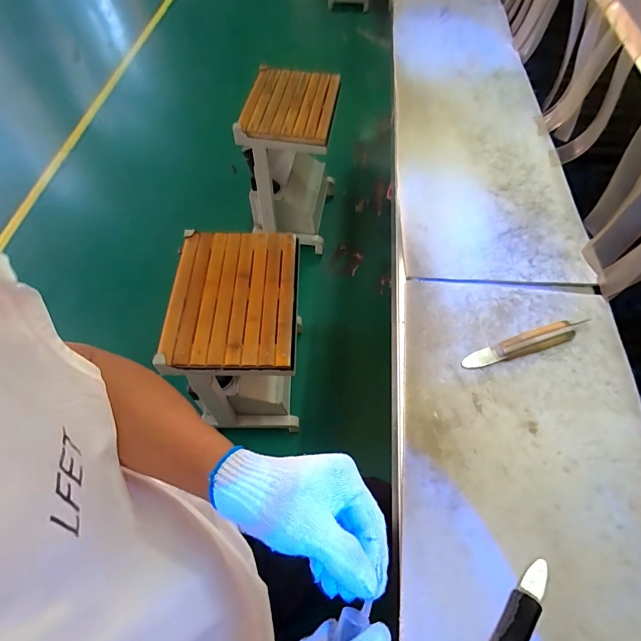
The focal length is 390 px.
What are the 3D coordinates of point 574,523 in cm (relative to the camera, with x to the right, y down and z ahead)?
(27.5, 22.0, 42.0)

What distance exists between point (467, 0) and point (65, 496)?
1.479m

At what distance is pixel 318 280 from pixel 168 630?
4.461ft

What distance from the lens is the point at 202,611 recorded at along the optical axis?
0.954 feet

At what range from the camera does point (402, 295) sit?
586 millimetres

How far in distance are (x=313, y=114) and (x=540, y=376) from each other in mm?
1132

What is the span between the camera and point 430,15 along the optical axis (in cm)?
109.3

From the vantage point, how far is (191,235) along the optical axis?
39.44 inches

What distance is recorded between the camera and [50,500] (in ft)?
0.789

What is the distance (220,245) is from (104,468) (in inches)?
28.13

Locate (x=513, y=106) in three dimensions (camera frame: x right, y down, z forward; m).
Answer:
(0.424, -0.472, 0.855)

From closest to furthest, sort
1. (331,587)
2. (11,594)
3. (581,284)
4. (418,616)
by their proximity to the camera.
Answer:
1. (11,594)
2. (331,587)
3. (418,616)
4. (581,284)

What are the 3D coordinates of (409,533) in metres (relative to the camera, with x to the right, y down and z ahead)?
(0.096, 0.230, 0.420)

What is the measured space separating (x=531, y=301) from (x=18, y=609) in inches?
24.54

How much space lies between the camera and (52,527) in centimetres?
23.3

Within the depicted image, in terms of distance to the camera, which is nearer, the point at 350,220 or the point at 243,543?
the point at 243,543

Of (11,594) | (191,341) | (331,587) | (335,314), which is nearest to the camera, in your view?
(11,594)

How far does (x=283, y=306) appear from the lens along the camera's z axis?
2.902 feet

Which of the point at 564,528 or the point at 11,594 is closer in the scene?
the point at 11,594

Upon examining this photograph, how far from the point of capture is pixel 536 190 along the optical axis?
0.703 metres

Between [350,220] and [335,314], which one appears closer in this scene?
[335,314]

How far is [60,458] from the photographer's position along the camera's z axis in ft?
0.884

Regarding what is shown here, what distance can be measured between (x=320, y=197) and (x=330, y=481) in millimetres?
1491
